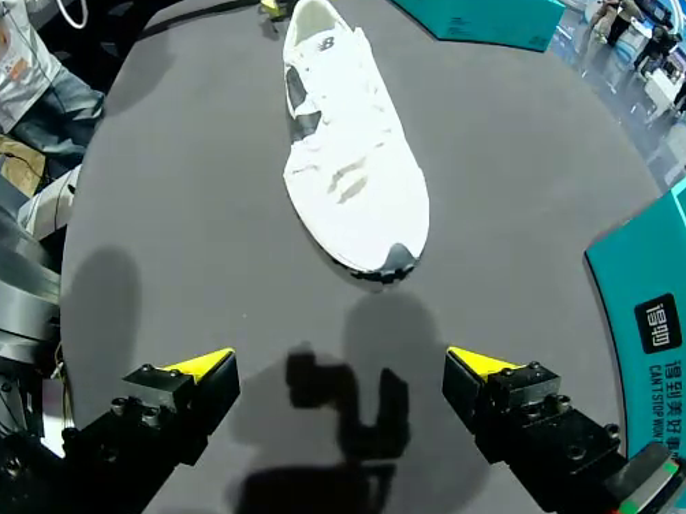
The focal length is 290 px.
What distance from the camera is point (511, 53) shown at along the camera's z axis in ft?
1.255

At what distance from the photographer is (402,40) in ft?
1.224

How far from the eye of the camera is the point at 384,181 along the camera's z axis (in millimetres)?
202

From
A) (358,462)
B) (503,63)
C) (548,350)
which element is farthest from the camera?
(503,63)

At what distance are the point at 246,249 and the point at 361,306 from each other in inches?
4.38

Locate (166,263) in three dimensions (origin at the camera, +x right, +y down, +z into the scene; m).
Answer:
(-0.170, 0.007, 0.241)

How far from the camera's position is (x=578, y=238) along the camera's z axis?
25.0cm

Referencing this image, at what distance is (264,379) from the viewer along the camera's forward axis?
209 mm

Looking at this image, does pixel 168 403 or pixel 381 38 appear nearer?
pixel 168 403

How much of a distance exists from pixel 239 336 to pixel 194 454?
15.7 cm

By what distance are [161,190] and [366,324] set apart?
25.7 centimetres

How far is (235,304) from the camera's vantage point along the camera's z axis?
229 millimetres

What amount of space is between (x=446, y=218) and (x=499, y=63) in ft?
1.178

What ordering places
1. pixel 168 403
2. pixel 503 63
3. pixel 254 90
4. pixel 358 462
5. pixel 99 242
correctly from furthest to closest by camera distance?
pixel 503 63, pixel 254 90, pixel 99 242, pixel 358 462, pixel 168 403

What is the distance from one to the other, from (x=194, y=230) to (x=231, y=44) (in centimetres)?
37.0

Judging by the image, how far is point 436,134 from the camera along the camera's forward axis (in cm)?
29.4

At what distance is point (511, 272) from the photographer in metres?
0.238

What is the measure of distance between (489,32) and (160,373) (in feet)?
2.053

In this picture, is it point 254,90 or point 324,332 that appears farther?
point 254,90

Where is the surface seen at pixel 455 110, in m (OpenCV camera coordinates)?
(0.142, -0.183, 0.310)

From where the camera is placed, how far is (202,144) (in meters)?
0.292

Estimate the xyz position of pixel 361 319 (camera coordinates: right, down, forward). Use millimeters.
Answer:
(15, 49, 226)

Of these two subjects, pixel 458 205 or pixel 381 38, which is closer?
pixel 458 205
